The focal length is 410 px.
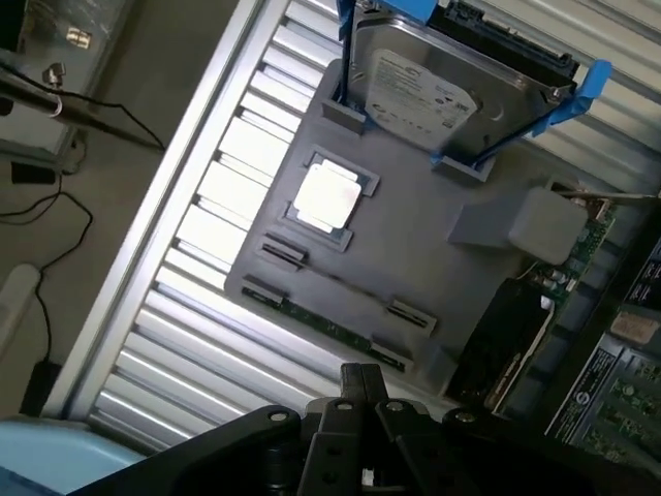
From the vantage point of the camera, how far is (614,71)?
32.0 cm

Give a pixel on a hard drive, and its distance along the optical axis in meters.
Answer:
(434,87), 0.208 meters

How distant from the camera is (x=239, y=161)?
33.3 centimetres

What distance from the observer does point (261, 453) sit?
0.093 m

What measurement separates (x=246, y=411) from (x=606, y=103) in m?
0.387

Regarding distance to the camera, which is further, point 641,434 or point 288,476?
point 641,434

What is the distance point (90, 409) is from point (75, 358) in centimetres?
4.7

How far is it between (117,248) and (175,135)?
1.064 meters

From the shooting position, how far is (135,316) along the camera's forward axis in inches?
13.45

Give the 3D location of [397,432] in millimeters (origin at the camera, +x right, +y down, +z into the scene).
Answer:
(16, 42, 94)

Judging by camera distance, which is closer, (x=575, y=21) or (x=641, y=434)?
(x=641, y=434)

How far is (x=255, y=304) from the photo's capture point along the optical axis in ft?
1.013

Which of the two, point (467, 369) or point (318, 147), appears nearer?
point (467, 369)

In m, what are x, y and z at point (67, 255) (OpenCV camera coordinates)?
(-0.822, 0.009, 1.262)

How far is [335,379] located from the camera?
1.114ft

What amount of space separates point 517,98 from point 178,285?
282 mm

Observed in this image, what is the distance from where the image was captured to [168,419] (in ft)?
1.133

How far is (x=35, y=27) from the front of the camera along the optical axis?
1.038 metres

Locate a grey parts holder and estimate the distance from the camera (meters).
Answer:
(414, 242), 0.321 meters

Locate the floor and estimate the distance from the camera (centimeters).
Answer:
[63, 226], 125.9 centimeters

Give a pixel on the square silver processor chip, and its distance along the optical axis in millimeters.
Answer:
(327, 195), 308 millimeters

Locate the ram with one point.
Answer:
(321, 321)
